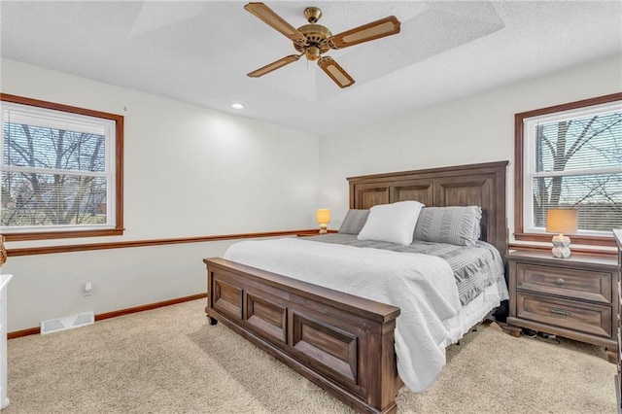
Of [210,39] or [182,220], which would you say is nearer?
[210,39]

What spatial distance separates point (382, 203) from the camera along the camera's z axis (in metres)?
4.01

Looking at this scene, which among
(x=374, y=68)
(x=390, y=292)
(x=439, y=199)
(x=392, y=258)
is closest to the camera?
(x=390, y=292)

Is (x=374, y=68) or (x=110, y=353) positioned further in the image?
(x=374, y=68)

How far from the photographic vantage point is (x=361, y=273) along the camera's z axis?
1.77 metres

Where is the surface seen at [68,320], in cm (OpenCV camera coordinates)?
(-229, 107, 283)

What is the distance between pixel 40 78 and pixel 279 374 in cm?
334

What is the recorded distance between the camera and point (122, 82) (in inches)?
121

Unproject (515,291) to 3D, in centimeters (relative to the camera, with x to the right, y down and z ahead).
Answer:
(178, 73, 260)

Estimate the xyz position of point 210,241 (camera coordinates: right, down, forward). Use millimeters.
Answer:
(-1293, 443, 3840)

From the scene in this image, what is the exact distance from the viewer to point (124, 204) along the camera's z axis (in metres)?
3.21

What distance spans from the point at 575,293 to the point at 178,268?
384cm

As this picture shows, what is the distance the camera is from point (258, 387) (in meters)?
1.86

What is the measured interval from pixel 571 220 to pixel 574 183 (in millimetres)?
563

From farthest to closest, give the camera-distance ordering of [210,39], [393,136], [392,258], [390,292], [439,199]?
[393,136], [439,199], [210,39], [392,258], [390,292]

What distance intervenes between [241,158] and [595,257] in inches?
154

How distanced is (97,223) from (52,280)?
2.10 ft

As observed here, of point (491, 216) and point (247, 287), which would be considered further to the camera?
point (491, 216)

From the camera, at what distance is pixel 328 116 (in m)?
4.14

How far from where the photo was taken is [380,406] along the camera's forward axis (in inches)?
57.8

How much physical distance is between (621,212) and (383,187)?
2.25 metres

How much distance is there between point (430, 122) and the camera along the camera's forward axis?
146 inches

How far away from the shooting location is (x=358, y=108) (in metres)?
3.80
